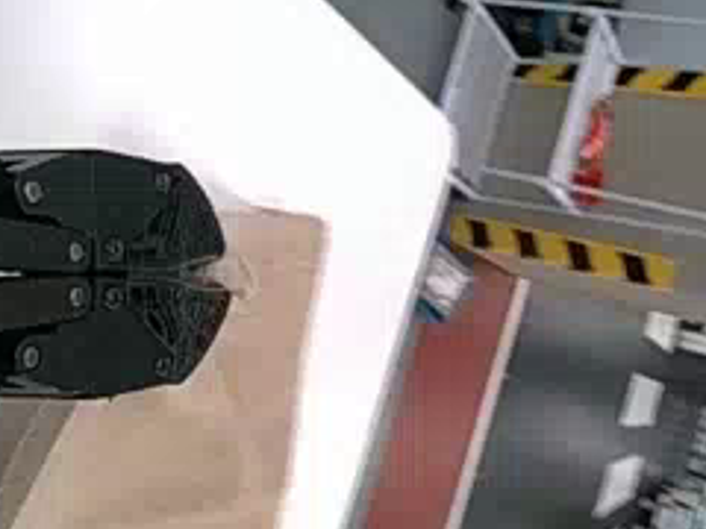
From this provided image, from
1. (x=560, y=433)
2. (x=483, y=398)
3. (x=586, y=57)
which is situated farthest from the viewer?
(x=560, y=433)

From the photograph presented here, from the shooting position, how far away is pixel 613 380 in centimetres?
525.9

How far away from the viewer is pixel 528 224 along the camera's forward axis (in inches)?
83.87

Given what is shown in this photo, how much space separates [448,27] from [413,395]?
52.14 inches

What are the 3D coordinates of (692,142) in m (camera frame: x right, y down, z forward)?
(1.073, -0.388, 1.890)

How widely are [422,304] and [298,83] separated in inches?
69.68

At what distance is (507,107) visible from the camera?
228.4cm

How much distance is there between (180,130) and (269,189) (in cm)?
8.0

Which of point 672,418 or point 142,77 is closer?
point 142,77

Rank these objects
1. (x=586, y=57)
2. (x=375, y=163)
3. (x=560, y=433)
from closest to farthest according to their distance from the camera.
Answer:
(x=375, y=163)
(x=586, y=57)
(x=560, y=433)

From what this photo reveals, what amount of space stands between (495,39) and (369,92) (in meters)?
1.82

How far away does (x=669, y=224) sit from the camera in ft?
6.07

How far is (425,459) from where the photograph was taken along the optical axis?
262.9cm

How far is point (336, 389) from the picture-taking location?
557mm

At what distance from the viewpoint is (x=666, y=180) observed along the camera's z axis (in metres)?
1.91

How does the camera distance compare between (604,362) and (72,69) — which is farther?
(604,362)

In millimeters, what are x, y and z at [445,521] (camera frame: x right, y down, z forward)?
(444, 1221, 2964)

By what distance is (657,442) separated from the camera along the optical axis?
8236mm

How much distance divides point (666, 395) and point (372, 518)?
708.8 centimetres

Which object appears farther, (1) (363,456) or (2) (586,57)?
(2) (586,57)

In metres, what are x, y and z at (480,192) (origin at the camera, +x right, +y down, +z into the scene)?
(0.462, -0.257, 2.244)

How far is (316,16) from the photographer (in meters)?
0.45

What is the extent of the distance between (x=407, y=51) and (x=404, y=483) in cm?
163.7
